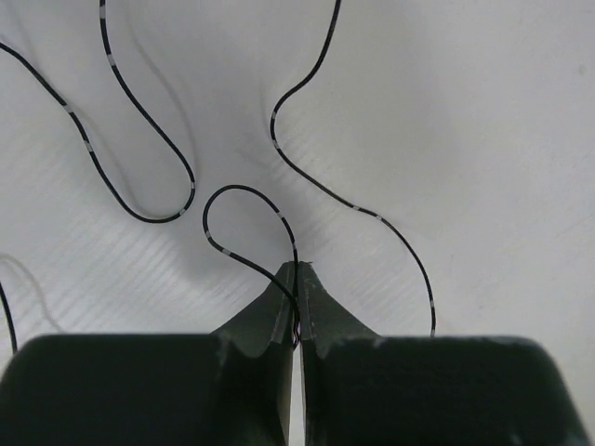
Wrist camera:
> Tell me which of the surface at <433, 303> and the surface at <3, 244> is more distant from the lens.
The surface at <433, 303>
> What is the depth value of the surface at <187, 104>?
Around 0.132 meters
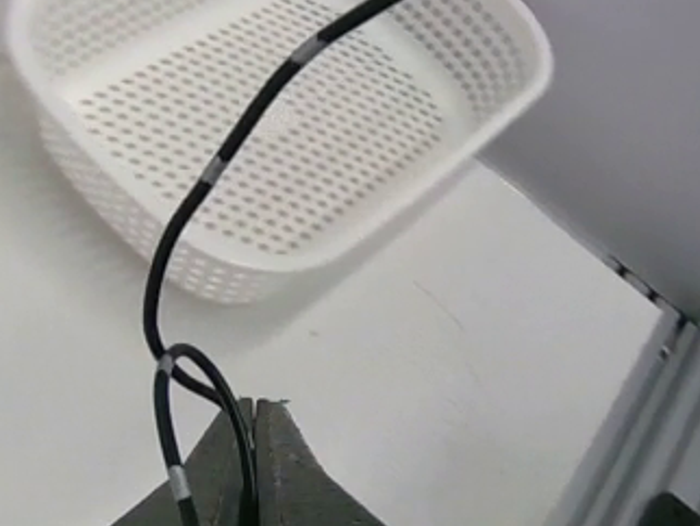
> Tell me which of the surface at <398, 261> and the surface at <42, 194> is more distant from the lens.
The surface at <398, 261>
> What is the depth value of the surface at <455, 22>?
Around 0.675 meters
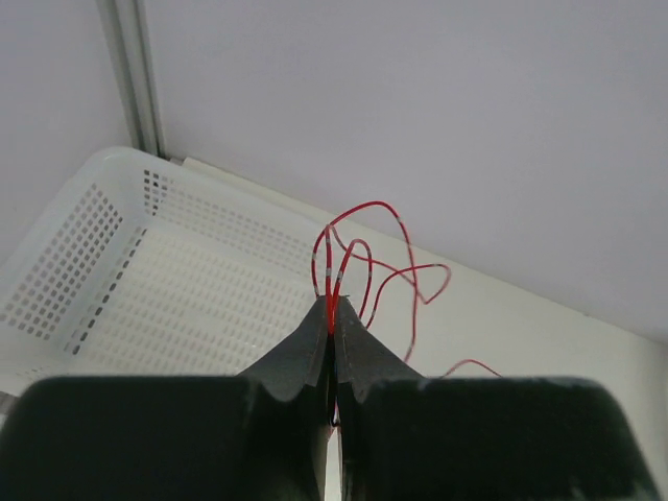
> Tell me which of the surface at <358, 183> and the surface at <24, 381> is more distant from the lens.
The surface at <358, 183>
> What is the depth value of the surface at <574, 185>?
Around 0.426 meters
